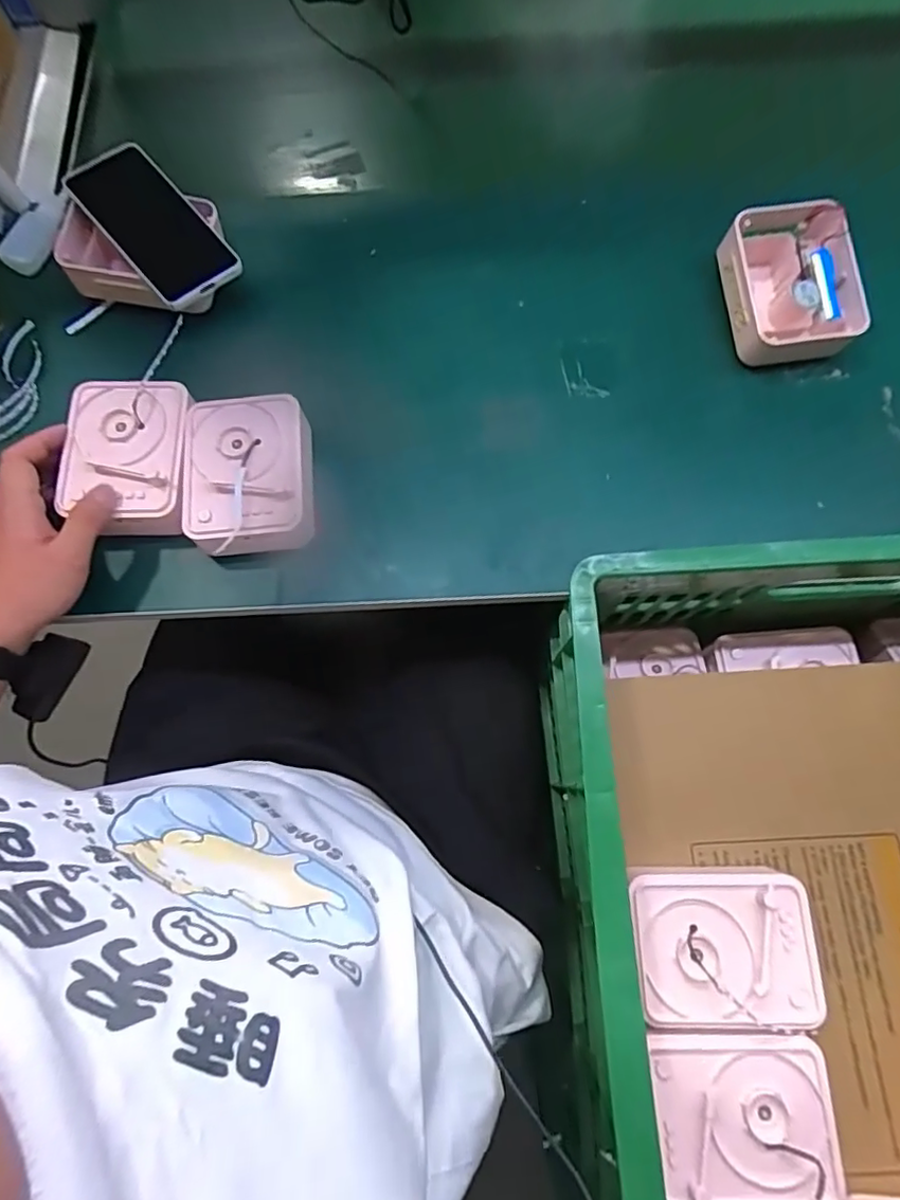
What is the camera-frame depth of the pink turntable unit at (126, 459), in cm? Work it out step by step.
Opposite edges: (122, 381), (122, 535)
Actual size parallel to the image plane ~ 13.0 cm
Apparent size = 535 - 381 = 154 px
Focal length ~ 590 px
Depth = focal length * actual size / apparent size = 590 * 13.0 / 154 = 49.8 cm
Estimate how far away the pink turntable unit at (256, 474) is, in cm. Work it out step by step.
Opposite edges: (249, 396), (249, 554)
Actual size parallel to the image plane ~ 13.4 cm
Apparent size = 554 - 396 = 158 px
Depth = focal length * actual size / apparent size = 590 * 13.4 / 158 = 50.0 cm
